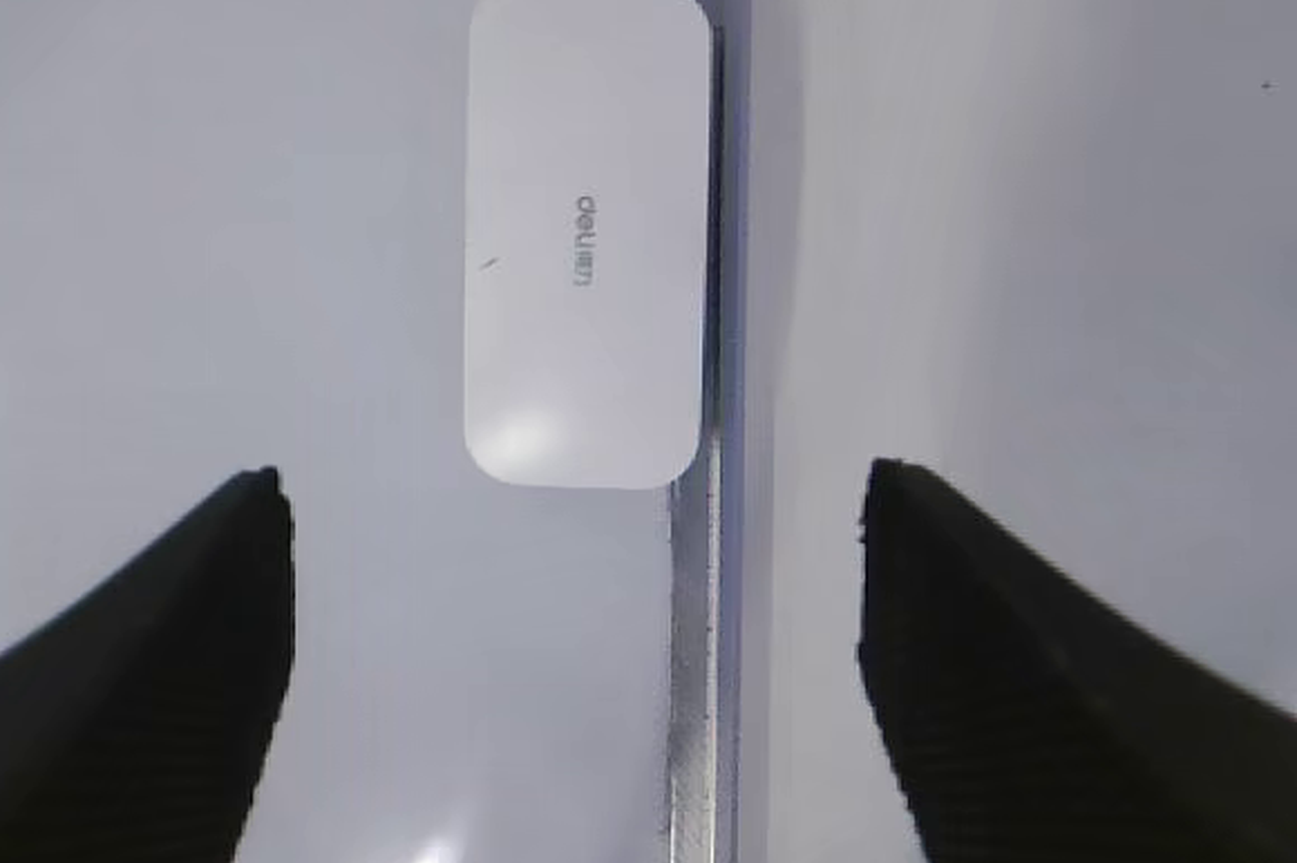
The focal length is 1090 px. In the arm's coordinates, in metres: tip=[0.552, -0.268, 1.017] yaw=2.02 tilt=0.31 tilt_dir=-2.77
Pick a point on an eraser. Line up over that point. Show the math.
Eraser: at (587, 233)
Where the gripper would land: (549, 331)
Error right in the image ≈ 0.010 m
Error up in the image ≈ 0.025 m
Image right, in the arm's axes = (cos(yaw), sin(yaw)) = (cos(2.02), sin(2.02)) = (-0.434, 0.901)
Image up, in the arm's axes = (-sin(yaw), cos(yaw)) = (-0.901, -0.434)
Move = error right × image right + error up × image up = 0.010 × (-0.434, 0.901) + 0.025 × (-0.901, -0.434) = (-0.027, -0.002) m
Target = tip + move = (0.552, -0.268) + (-0.027, -0.002) = (0.525, -0.270) m
Distance to move = √((-0.027)² + (-0.002)²) = 0.027 m
Already lined up (within 0.02 m)? 0.027 ≥ 0.02, so no
